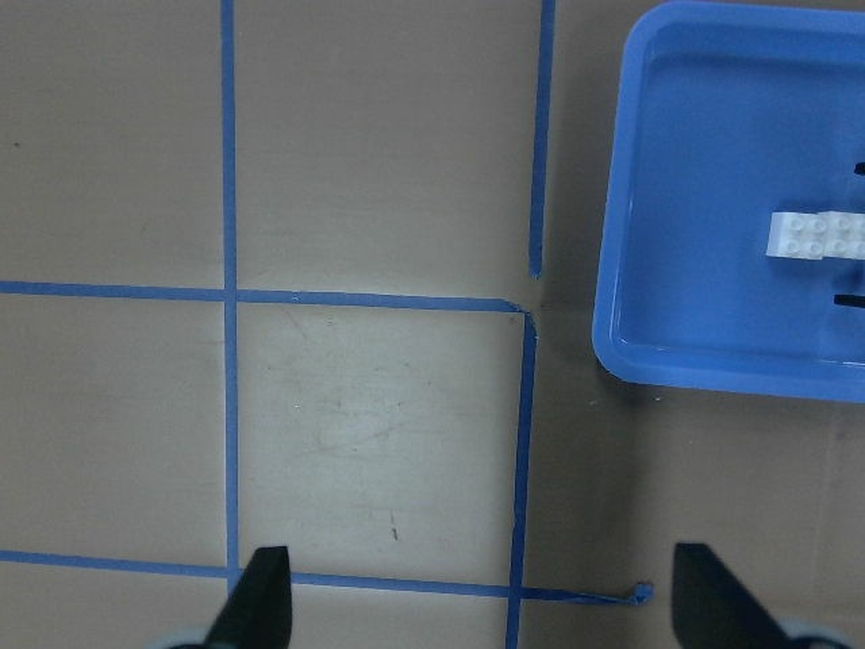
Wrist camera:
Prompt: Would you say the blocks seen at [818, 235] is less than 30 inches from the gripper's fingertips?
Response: yep

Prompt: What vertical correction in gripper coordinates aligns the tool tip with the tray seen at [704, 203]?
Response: up by 0.114 meters

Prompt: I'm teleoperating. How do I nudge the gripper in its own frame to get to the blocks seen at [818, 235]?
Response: right by 0.261 meters, then up by 0.090 meters, then forward by 0.305 meters

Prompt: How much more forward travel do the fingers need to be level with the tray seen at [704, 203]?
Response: ~0.329 meters

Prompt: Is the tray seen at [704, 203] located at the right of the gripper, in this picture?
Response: yep

